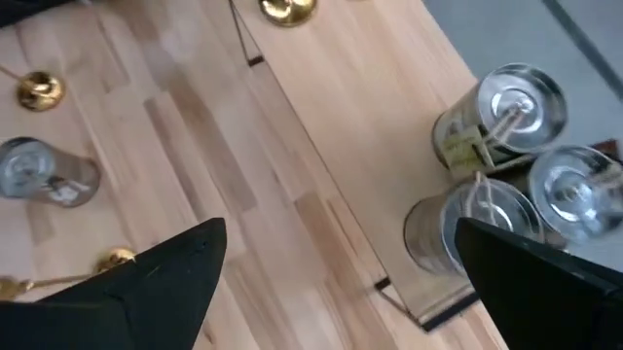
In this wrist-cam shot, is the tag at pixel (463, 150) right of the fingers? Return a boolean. True
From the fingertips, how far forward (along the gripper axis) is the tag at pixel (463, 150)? Roughly 169 mm.
